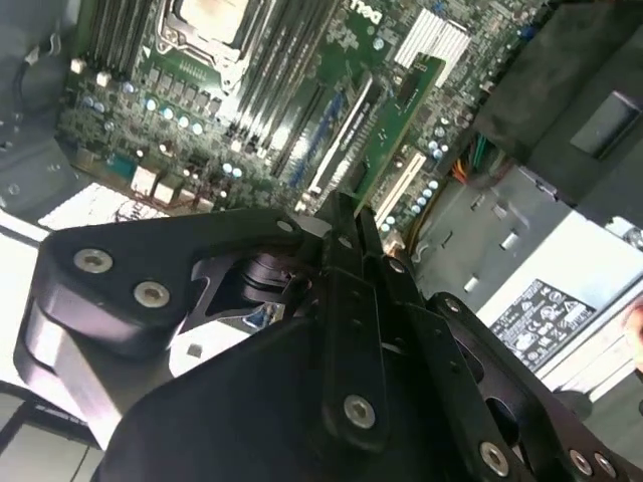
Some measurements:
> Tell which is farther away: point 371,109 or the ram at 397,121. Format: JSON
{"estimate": "point 371,109"}
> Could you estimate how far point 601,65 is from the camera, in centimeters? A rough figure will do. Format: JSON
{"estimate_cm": 21}
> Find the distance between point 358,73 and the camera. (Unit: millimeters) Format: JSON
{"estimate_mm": 319}
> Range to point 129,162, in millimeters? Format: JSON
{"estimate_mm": 353}
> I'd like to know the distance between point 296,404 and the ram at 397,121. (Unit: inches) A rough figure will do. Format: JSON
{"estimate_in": 5}
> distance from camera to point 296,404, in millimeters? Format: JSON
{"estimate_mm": 70}
